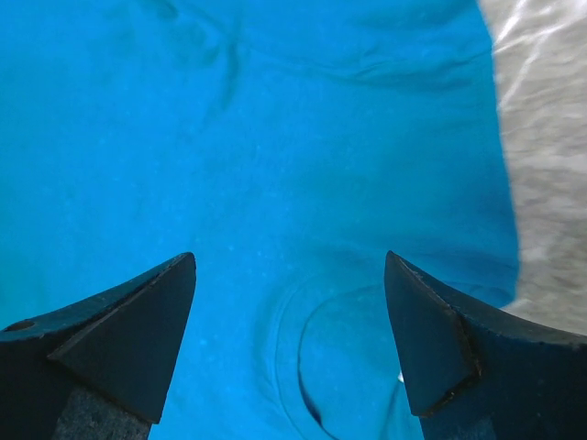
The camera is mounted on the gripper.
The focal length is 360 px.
point (414, 377) observed depth (m): 0.109
closer to viewer point (486, 337) vs point (405, 401): point (486, 337)
Euclidean distance point (386, 160) to point (405, 401) (m): 0.164
distance camera to point (367, 228) (m): 0.227
